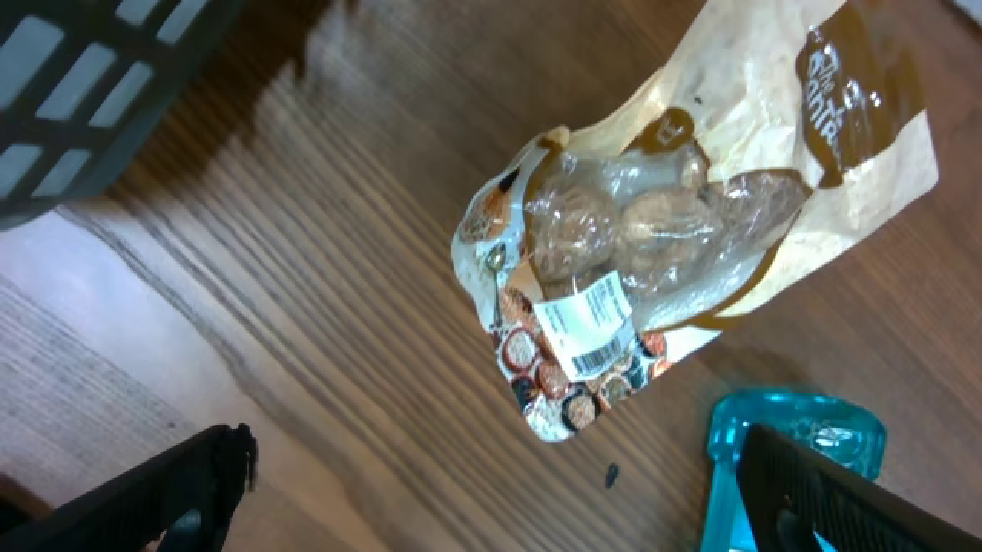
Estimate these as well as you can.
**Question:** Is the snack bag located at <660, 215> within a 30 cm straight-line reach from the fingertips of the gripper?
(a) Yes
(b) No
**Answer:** a

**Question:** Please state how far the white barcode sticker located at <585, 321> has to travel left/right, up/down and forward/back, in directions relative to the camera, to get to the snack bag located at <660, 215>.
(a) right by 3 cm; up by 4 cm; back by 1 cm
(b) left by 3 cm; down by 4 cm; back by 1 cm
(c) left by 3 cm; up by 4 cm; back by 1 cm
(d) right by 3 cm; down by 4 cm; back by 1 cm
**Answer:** a

